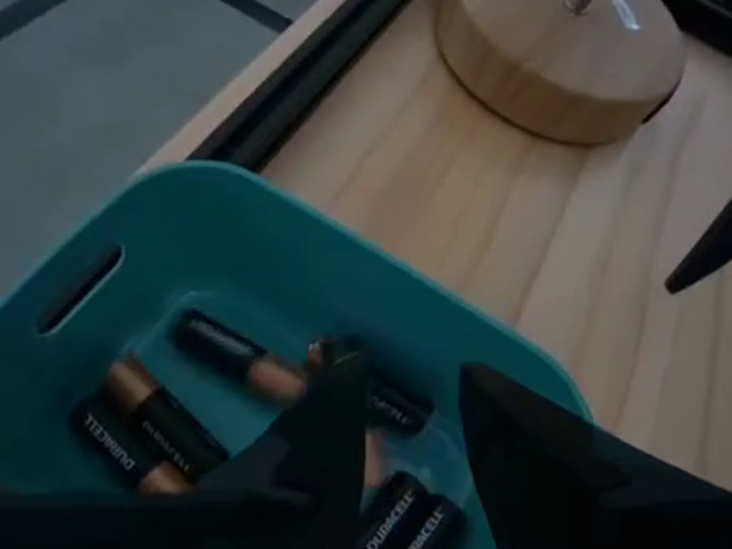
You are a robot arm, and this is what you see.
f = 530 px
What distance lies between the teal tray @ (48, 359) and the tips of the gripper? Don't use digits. one hundred four millimetres
